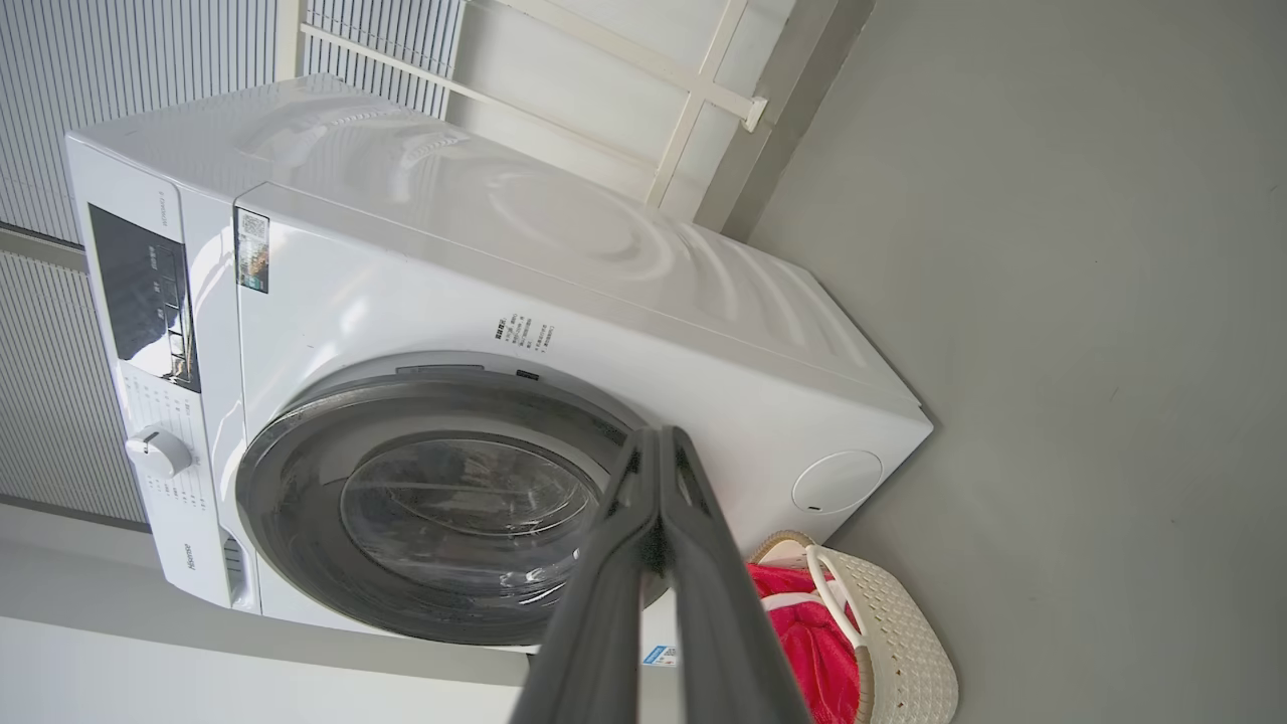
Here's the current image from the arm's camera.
### Splitting the image down the middle, would the left piece hold less or more of the white knob than the right piece?
More.

### If this photo were printed on thin paper and viewed from the back against a light, which side would the white knob be on, right or left?
Right.

